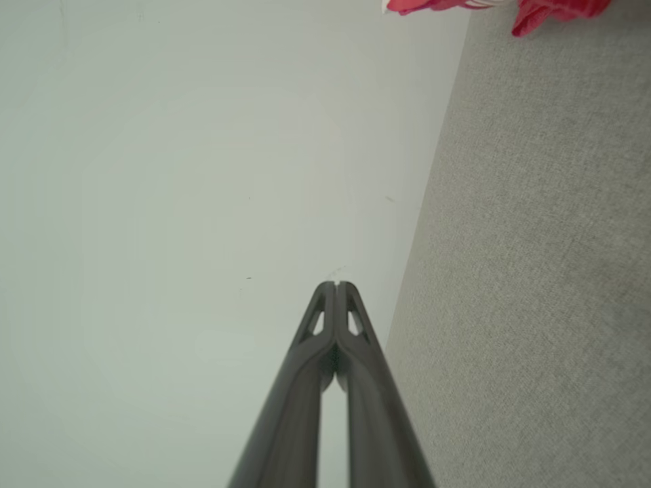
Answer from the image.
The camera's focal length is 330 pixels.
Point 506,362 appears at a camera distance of 8.1 inches.
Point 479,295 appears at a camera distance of 9.8 inches.
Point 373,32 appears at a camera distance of 19.6 inches.
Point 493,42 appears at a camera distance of 10.2 inches.
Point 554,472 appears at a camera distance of 6.2 inches.
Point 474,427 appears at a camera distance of 9.5 inches.
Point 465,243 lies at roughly 11.1 inches from the camera.
